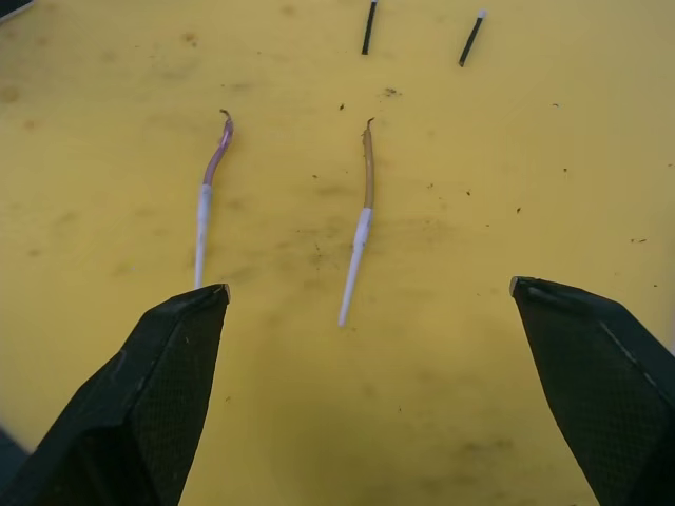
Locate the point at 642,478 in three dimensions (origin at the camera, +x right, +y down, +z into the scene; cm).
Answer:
(4.7, 3.5, 6.2)

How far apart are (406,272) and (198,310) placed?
8.1cm

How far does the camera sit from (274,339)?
5.19 inches

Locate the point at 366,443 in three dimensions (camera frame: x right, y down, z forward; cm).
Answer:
(0.9, 5.6, 11.9)

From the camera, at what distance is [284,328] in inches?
5.28

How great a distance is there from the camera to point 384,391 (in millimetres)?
126

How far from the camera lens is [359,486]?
0.113m

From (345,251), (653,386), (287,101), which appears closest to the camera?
(653,386)

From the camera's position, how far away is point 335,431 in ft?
0.392

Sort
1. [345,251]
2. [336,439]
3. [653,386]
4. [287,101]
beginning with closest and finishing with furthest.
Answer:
[653,386] → [336,439] → [345,251] → [287,101]

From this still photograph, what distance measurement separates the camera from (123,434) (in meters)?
0.057

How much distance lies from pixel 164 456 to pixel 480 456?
0.091 metres

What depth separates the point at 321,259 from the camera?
0.480ft

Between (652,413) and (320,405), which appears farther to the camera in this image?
(320,405)

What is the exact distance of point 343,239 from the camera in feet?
0.492

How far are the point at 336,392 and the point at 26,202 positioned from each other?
0.130 m

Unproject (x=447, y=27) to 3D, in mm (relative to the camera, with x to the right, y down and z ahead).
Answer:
(56, -111, 201)

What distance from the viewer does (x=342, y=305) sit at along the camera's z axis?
0.457ft

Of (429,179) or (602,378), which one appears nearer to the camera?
(602,378)

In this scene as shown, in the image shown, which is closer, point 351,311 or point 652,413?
point 652,413

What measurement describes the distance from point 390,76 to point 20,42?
0.170 meters

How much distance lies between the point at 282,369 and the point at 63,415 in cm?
7.3

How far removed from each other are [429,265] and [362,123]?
0.069 m
